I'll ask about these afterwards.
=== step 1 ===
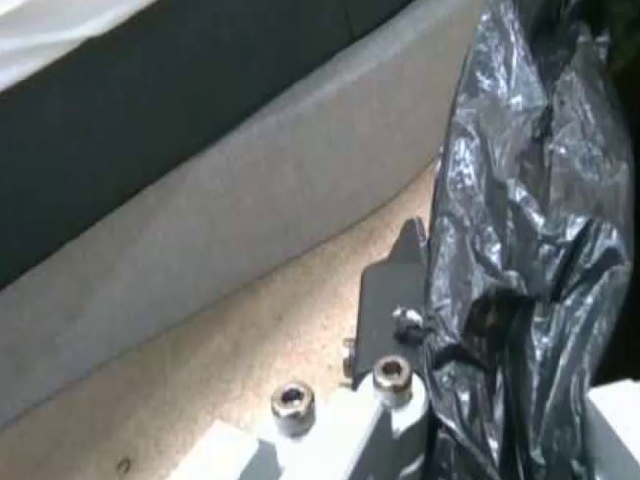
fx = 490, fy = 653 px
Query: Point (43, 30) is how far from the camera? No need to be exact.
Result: 14 inches
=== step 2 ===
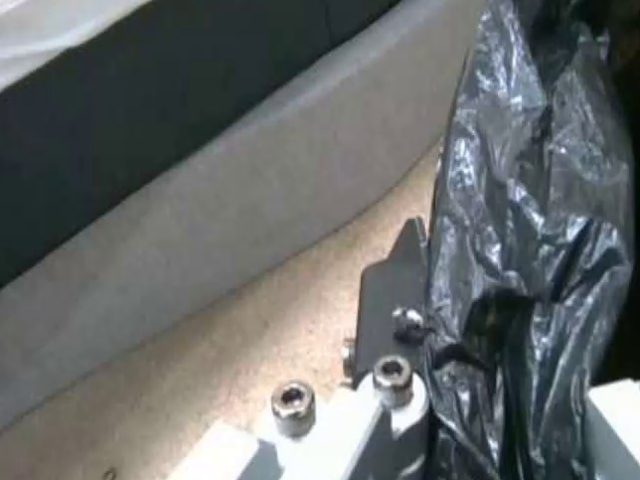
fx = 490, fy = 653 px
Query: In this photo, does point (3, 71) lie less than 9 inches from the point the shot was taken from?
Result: no
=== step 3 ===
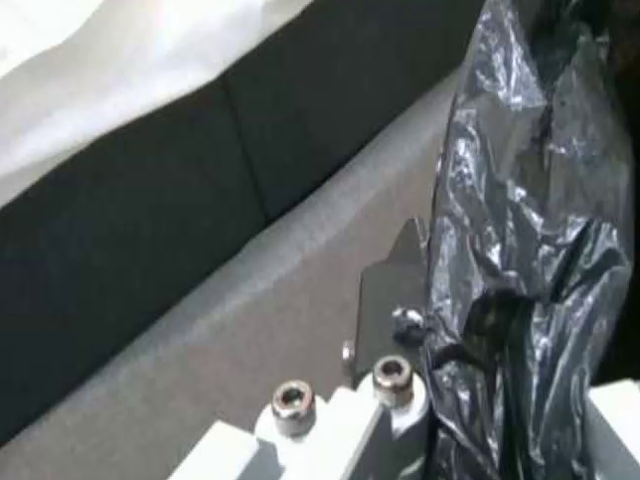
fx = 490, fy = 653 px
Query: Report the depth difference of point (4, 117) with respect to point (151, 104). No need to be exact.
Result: -2 inches
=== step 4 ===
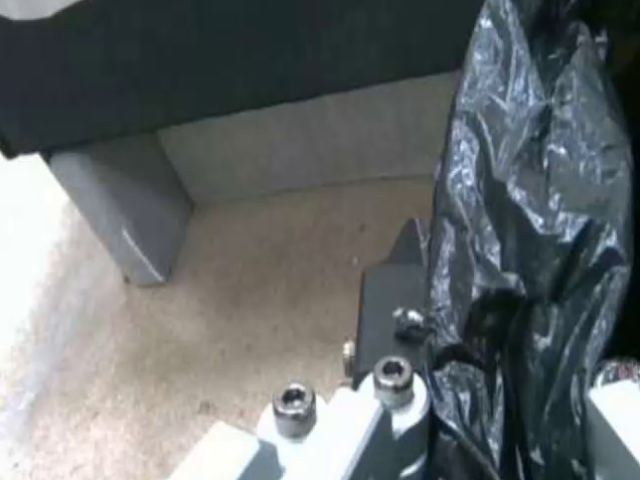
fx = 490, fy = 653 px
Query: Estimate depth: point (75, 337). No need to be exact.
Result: 25 inches
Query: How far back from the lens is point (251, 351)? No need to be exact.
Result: 21 inches
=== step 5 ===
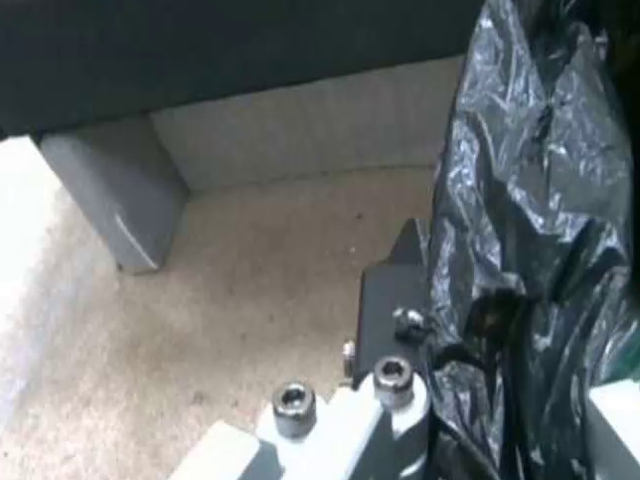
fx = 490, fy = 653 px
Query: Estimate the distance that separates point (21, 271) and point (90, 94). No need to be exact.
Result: 13 inches
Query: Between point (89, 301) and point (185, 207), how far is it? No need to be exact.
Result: 6 inches
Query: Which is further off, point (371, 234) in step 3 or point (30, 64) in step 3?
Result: point (371, 234) in step 3
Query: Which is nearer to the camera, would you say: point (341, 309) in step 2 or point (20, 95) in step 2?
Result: point (20, 95) in step 2
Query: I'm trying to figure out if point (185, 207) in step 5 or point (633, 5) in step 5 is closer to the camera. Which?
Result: point (633, 5) in step 5
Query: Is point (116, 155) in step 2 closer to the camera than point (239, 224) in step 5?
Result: yes
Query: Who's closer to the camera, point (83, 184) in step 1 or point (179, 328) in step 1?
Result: point (83, 184) in step 1
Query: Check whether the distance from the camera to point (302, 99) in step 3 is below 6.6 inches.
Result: no
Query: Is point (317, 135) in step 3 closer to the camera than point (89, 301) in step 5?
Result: yes
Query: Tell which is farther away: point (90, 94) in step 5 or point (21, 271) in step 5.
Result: point (21, 271) in step 5
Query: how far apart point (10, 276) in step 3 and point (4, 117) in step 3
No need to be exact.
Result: 4 inches
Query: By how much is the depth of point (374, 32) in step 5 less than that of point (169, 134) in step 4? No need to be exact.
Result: 10 inches
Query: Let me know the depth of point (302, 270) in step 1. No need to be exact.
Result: 22 inches
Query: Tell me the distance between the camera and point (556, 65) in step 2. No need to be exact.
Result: 5 inches
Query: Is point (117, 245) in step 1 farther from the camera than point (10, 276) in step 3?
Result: yes
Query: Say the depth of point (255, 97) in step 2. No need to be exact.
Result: 20 inches
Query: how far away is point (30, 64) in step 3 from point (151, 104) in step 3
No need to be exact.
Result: 3 inches
